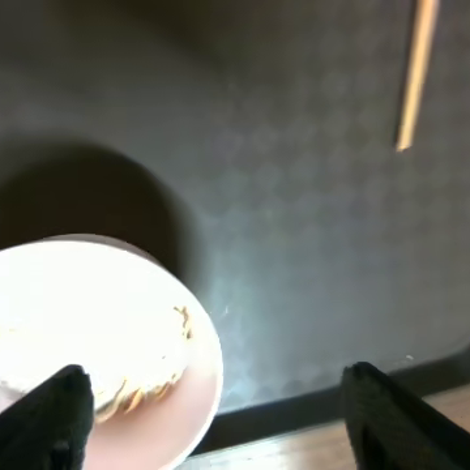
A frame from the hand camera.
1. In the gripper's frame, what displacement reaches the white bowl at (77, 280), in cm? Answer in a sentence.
The hand-frame displacement from the fingertips to the white bowl at (77, 280) is 6.1 centimetres left, 3.0 centimetres down and 9.3 centimetres forward.
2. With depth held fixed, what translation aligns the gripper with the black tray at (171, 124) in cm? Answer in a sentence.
In the wrist camera view, aligning the jaws with the black tray takes a move of 1.8 centimetres left and 3.5 centimetres up.
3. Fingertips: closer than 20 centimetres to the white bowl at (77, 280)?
Yes.
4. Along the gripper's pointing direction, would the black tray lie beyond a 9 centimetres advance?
Yes.
